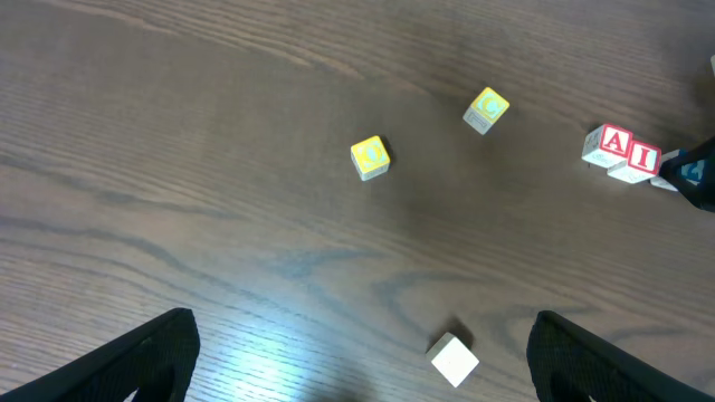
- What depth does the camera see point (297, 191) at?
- Point (297, 191) sits about 14.6 in away.
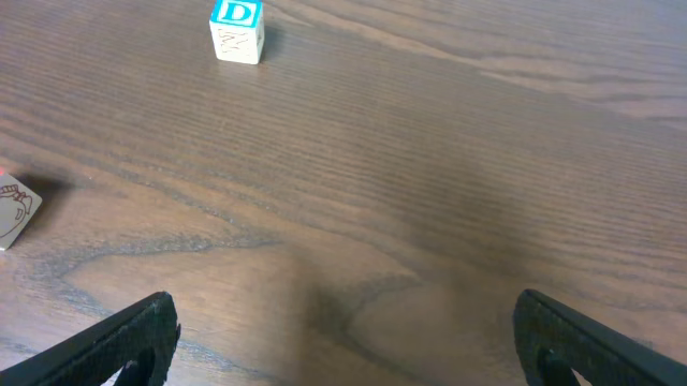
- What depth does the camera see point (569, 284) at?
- Point (569, 284) sits about 7.9 in away.
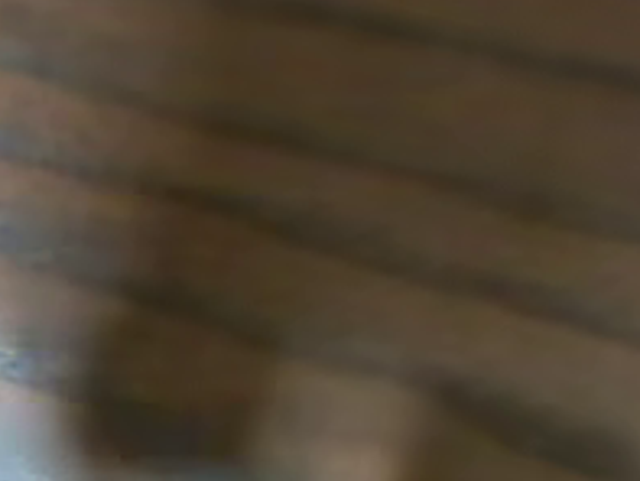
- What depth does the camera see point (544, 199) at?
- Point (544, 199) sits about 5.5 in away.
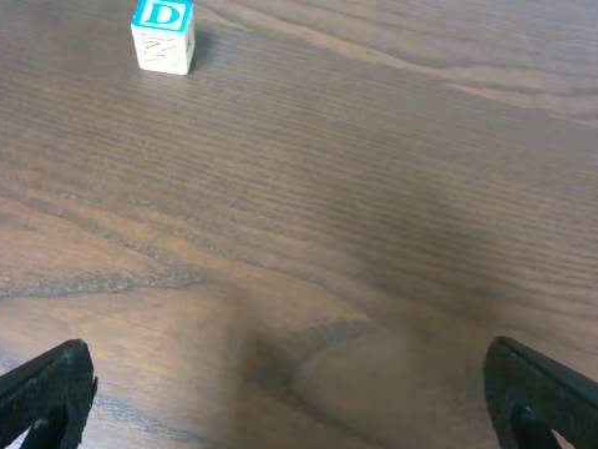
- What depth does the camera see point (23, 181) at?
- Point (23, 181) sits about 7.7 in away.
